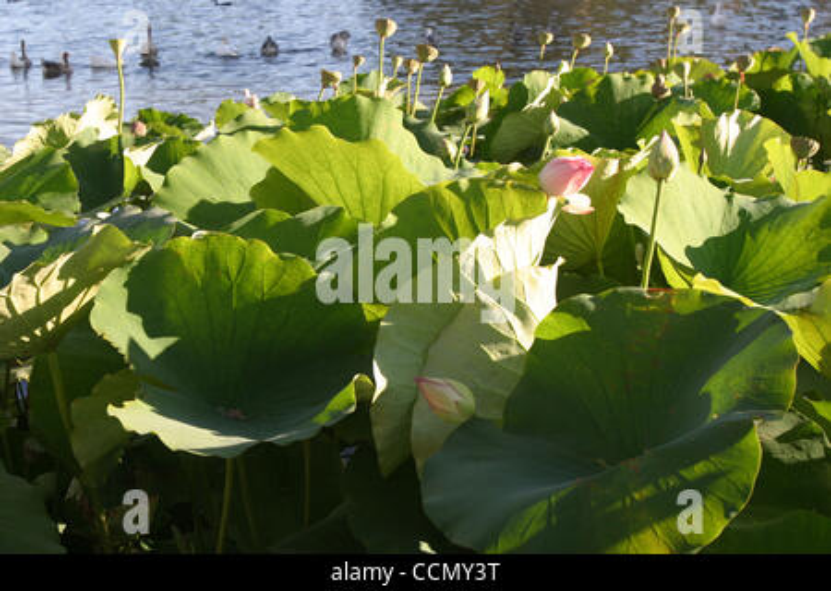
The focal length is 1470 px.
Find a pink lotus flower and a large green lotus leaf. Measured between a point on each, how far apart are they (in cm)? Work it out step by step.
Pink lotus flower: pixel (567, 183), depth ≈ 223.0 cm
Large green lotus leaf: pixel (617, 429), depth ≈ 209.4 cm
Difference across the image ≈ 36.5 cm
Depth difference = 223.0 - 209.4 = 13.6 cm
Distance = √(difference across the image² + depth difference²) = √(36.5² + 13.6²) = 39.0 cm
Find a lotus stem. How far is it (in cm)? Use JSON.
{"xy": [652, 239], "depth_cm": 225.6}
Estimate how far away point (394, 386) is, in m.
2.08
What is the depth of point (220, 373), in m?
2.30
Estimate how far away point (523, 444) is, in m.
2.06
